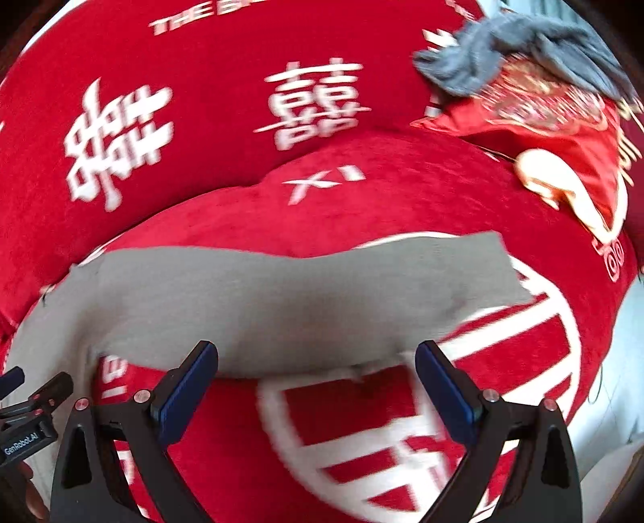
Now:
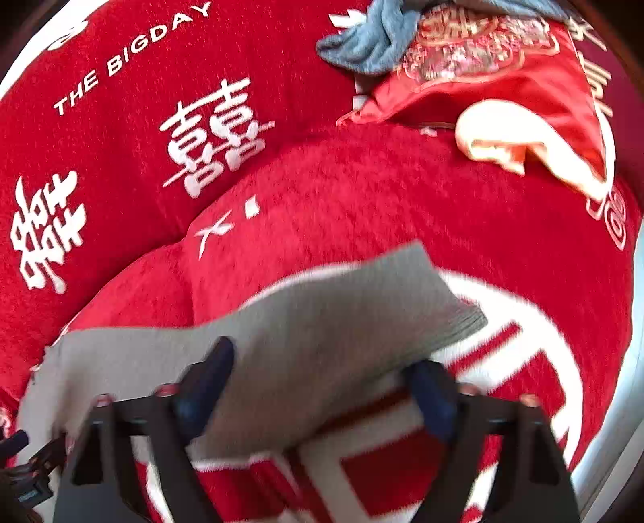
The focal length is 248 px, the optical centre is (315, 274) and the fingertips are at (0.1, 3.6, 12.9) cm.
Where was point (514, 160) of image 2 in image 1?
[553, 198]
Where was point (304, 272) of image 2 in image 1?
[417, 233]
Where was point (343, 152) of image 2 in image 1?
[428, 152]
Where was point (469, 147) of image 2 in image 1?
[527, 180]
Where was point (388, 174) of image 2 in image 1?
[466, 180]
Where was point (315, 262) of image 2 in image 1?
[424, 228]
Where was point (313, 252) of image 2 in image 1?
[421, 220]
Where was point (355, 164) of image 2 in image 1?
[439, 165]
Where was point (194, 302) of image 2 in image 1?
[293, 238]
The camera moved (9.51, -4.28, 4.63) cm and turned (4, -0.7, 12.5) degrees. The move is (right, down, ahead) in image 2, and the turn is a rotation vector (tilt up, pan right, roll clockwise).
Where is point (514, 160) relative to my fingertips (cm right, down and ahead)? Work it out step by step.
In image 1: (553, 198)
Lens distortion: too large to triangulate
Depth by eye ≈ 14.3 cm
Right of the camera ≈ 17.0 cm
Down from the camera ≈ -9.8 cm
From the fingertips = (right, down, depth) − fingertips = (17.0, -9.8, 14.3) − (0.1, 3.6, 12.9) = (16.9, -13.4, 1.4) cm
Between the fingers? no
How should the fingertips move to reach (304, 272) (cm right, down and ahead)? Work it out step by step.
In image 1: (417, 233)
Lens distortion: too large to triangulate
Depth by eye ≈ 17.1 cm
Right of the camera = (x − centre x) × depth / focal length = (304 − 315) × 17.1 / 248 = -0.8 cm
Down from the camera = (y − centre y) × depth / focal length = (272 − 274) × 17.1 / 248 = -0.1 cm
From the fingertips = (right, down, depth) − fingertips = (-0.8, -0.1, 17.1) − (0.1, 3.6, 12.9) = (-0.9, -3.7, 4.2) cm
Between the fingers? no
